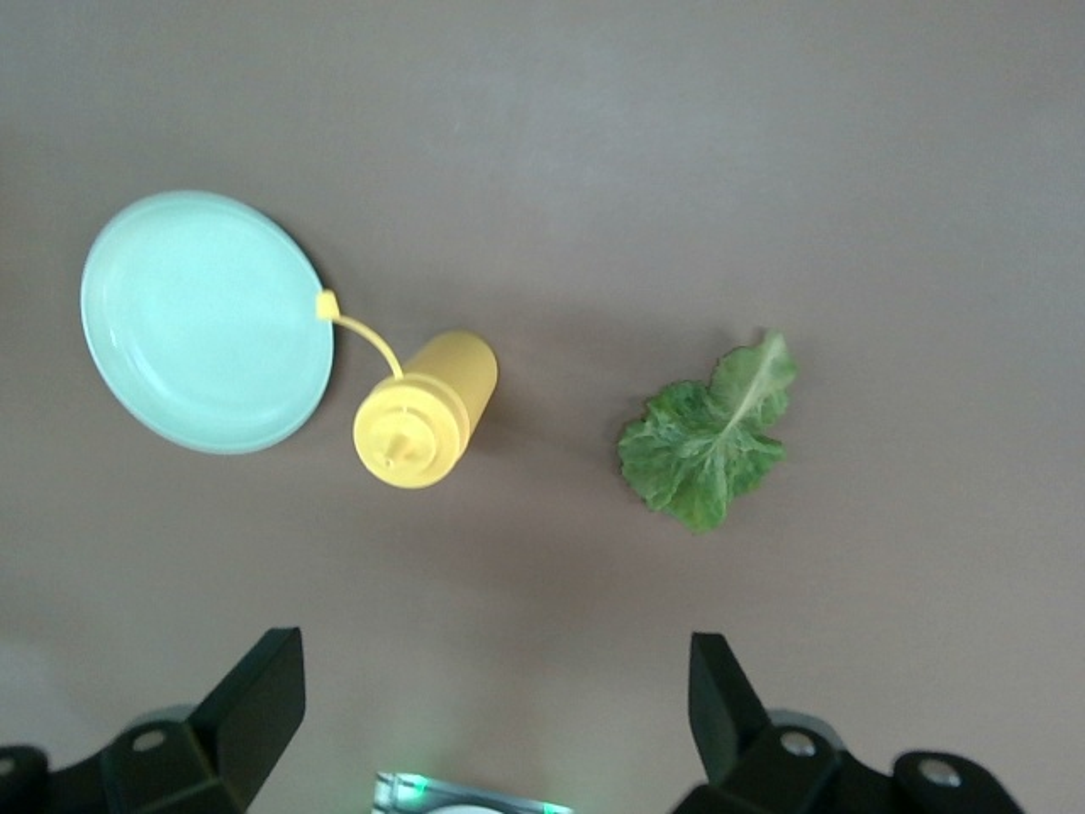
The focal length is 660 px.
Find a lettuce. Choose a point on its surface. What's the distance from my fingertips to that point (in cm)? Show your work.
Where the fingertips would meet: pixel (503, 649), depth ≈ 16.4 cm
Lettuce: pixel (709, 434), depth ≈ 51.1 cm
Ahead = object depth - fingertip depth = 51.1 - 16.4 = 34.7 cm
Right of the fingertips ≈ 13.8 cm
Down from the fingertips ≈ -4.0 cm
Distance = √(ahead² + right² + down²) = √(34.7² + 13.8² + (-4.0)²) = 37.6 cm
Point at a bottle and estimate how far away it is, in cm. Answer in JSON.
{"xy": [424, 411], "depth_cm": 36.2}
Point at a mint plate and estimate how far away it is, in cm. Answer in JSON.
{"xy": [204, 324], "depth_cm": 52.1}
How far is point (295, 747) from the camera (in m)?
0.65
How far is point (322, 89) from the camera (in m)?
0.47
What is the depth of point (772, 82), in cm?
45.3
